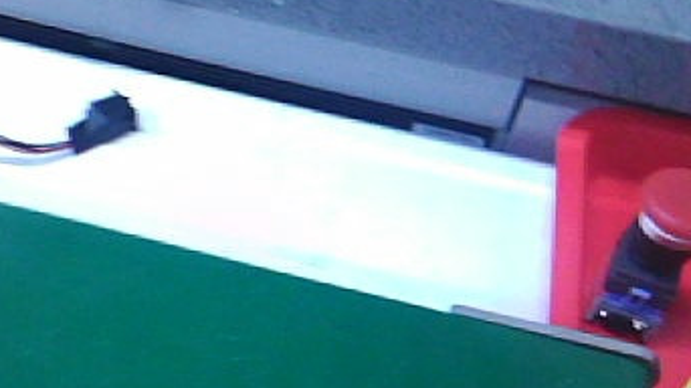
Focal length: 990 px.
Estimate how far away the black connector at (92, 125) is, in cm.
53.9
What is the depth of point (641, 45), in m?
0.456
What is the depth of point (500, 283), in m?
0.481
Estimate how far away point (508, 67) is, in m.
0.484
